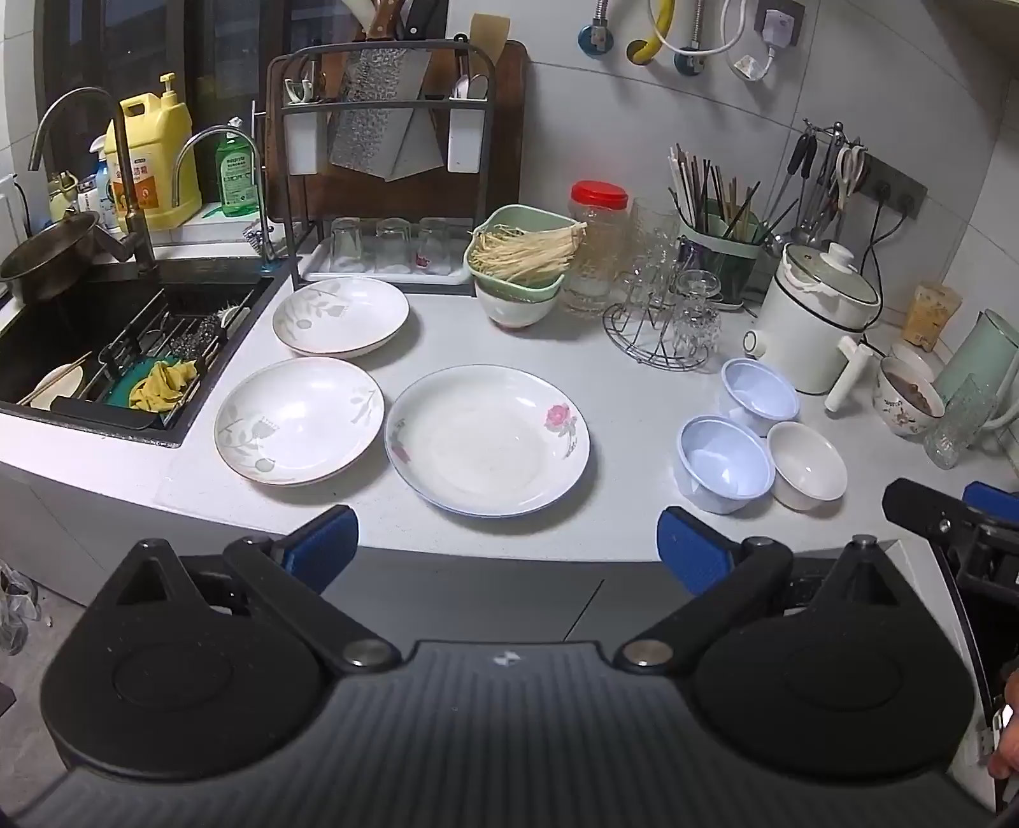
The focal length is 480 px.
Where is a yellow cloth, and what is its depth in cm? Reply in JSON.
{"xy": [160, 389], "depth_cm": 56.9}
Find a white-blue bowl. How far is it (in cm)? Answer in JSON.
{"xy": [723, 467], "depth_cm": 51.5}
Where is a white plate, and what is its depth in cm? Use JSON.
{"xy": [486, 441], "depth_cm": 49.9}
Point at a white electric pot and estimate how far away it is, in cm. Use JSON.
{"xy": [819, 306], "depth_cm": 55.3}
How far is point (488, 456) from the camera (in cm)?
48.5
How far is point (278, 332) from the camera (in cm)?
56.0
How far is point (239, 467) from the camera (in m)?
0.42
